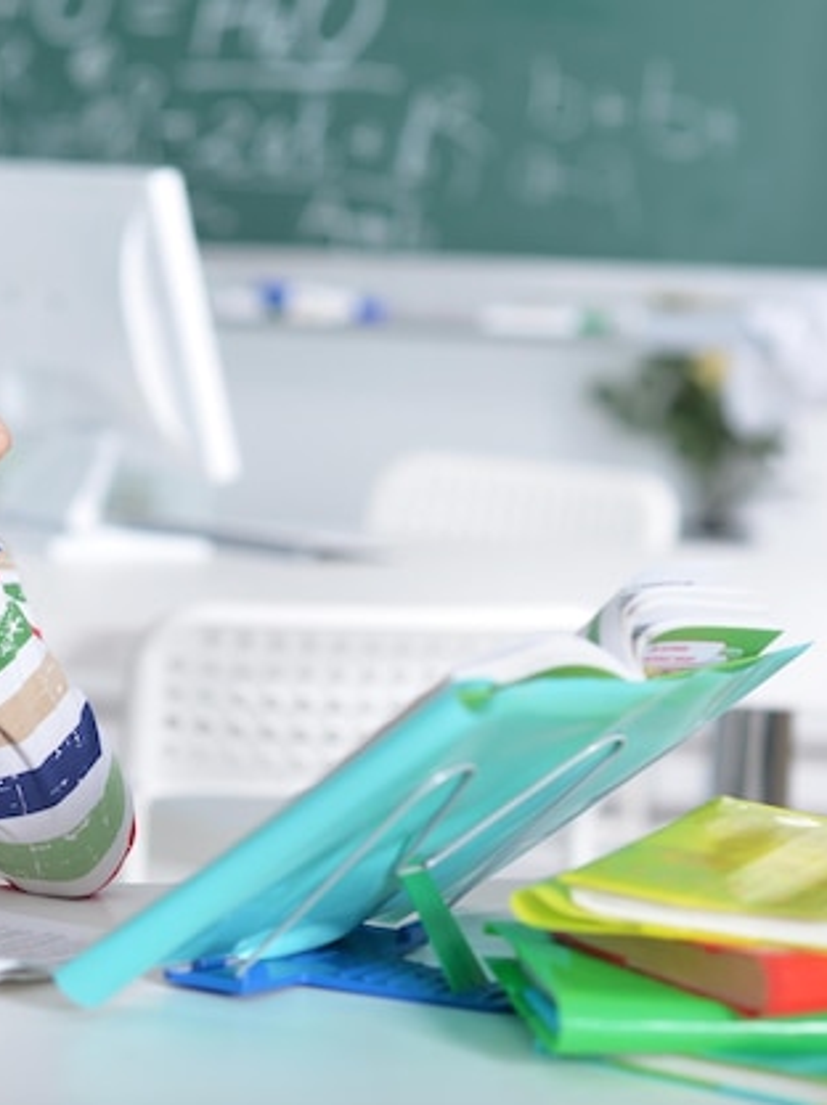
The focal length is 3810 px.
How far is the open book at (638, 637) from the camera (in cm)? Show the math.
Edges: (456, 668), (782, 635)
True size ≈ 13.9 cm
Size in the image = √((782 - 456)² + (668 - 635)²) = 328 px
Depth = focal length × true size / size in the image = 3810 × 13.9 / 328 = 161.5 cm
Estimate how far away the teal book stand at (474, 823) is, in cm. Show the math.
Edges: (56, 978), (802, 645)
True size ≈ 33.9 cm
Size in the image = √((802 - 56)² + (978 - 645)²) = 817 px
Depth = focal length × true size / size in the image = 3810 × 33.9 / 817 = 158.1 cm
